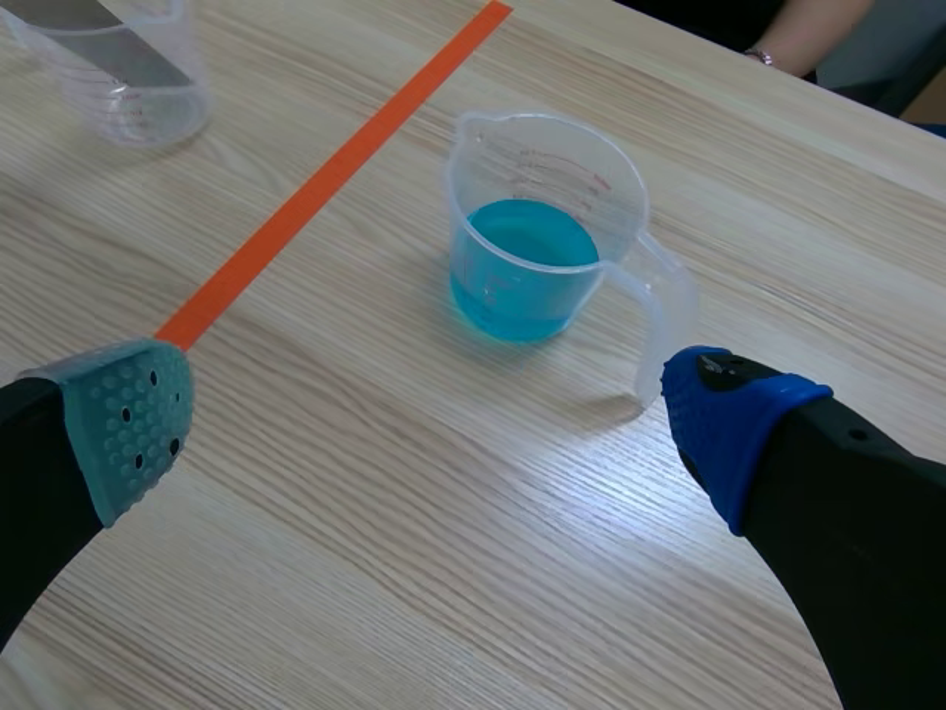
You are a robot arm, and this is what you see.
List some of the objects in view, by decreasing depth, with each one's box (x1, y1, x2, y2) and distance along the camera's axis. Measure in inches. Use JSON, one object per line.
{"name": "clear plastic measuring cup", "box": [445, 114, 698, 407], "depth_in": 12.7}
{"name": "orange tape strip", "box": [155, 1, 511, 351], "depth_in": 12.3}
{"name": "clear plastic measuring cup", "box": [6, 0, 210, 146], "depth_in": 12.1}

